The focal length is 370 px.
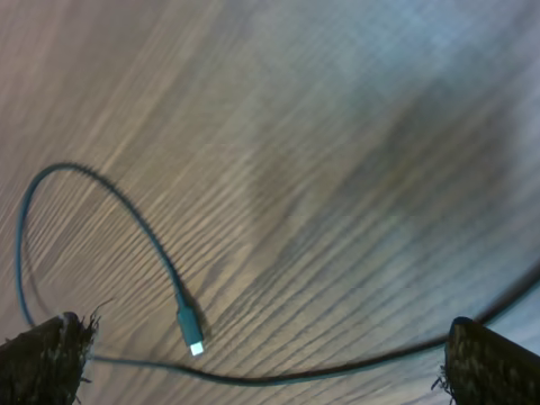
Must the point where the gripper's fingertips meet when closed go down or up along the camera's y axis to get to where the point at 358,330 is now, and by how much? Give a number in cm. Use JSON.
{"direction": "down", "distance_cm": 3.9}

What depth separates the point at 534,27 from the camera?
0.148m

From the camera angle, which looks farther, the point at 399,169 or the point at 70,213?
the point at 70,213

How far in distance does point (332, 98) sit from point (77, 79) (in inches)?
6.68

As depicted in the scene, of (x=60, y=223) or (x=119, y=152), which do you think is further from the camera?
(x=60, y=223)

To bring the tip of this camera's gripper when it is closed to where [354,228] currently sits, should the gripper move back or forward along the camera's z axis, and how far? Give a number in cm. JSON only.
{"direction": "forward", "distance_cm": 10.1}

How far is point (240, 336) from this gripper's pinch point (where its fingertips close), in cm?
15.7

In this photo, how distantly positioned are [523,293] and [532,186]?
5.2cm

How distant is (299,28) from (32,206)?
0.243 metres

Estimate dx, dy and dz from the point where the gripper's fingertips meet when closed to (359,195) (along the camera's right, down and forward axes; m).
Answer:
(0.047, -0.038, 0.095)

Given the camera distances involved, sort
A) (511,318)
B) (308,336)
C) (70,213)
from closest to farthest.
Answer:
(511,318)
(308,336)
(70,213)

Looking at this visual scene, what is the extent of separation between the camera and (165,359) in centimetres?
27.2

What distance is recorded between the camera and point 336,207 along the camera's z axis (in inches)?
7.73

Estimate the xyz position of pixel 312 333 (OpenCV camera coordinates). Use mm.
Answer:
(26, 79, 221)

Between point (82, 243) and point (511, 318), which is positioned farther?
point (82, 243)

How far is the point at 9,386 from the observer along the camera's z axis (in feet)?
0.221

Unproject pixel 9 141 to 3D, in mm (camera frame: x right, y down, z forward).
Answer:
(-198, -47, 275)

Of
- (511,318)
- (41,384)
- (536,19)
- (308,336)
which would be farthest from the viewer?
(308,336)

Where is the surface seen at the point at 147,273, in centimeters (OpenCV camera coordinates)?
(-8.6, 5.0, 25.7)

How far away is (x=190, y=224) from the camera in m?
0.234

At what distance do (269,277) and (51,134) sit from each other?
0.607 ft

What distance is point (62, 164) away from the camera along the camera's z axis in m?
0.261

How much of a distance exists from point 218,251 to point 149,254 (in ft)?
0.183

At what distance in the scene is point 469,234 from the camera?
0.577 feet

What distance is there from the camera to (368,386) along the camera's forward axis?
8.51 inches

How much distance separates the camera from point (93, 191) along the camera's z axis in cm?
25.7
